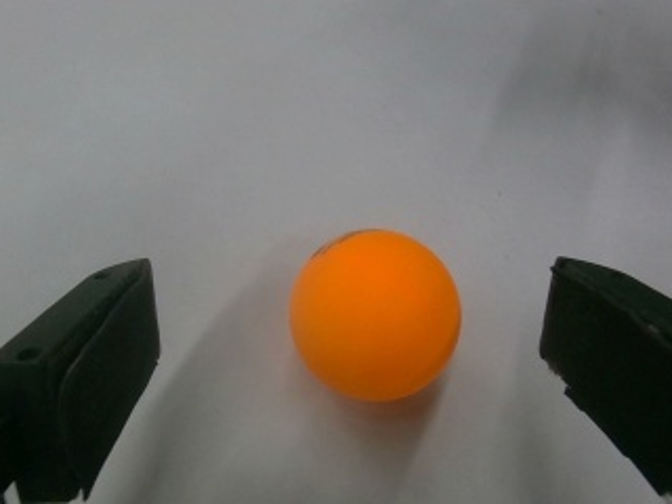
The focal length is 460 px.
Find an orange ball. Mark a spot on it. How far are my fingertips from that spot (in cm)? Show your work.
Where the fingertips would meet: at (341, 282), depth ≈ 11.4 cm
Orange ball: at (374, 299), depth ≈ 9.5 cm
Ahead = object depth - fingertip depth = 9.5 - 11.4 = -1.9 cm
Right of the fingertips ≈ 0.5 cm
Down from the fingertips ≈ 0.2 cm
Total distance = √(ahead² + right² + down²) = √((-1.9)² + 0.5² + 0.2²) = 2.0 cm
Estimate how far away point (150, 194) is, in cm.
15.1
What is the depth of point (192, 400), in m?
0.12
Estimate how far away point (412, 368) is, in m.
0.10
